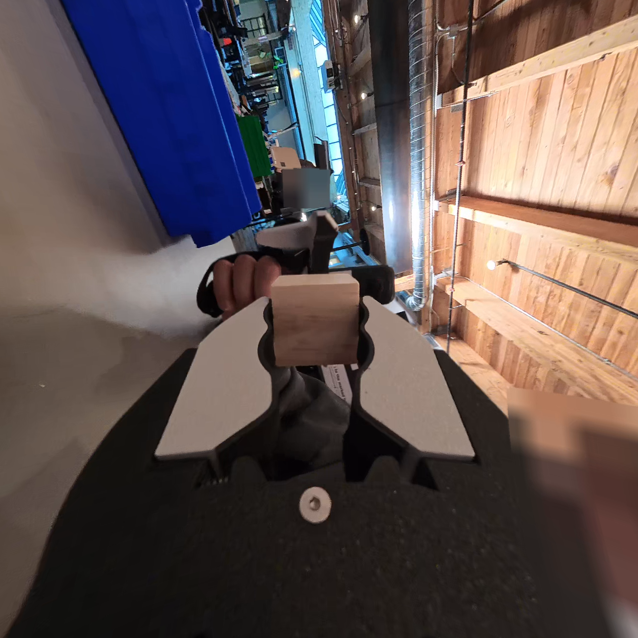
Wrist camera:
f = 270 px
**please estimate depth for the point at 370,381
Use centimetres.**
Roughly 8 cm.

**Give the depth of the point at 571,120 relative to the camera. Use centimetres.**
Estimated at 233 cm.

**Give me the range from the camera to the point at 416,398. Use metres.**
Roughly 0.07 m.

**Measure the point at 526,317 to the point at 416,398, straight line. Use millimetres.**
The distance is about 4134 mm.

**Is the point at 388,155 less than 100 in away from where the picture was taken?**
nope

